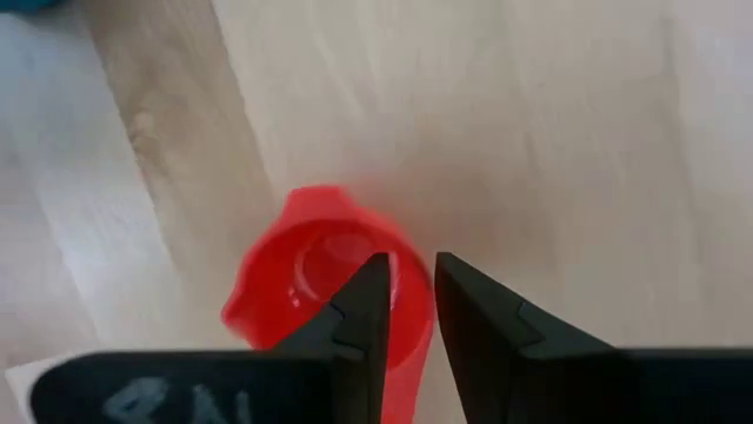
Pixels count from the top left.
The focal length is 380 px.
claw alignment to the red cup at x=308, y=283 = Left: 3 centimeters, down: 1 centimeter
the red cup at x=308, y=283 camera range = 12 centimeters
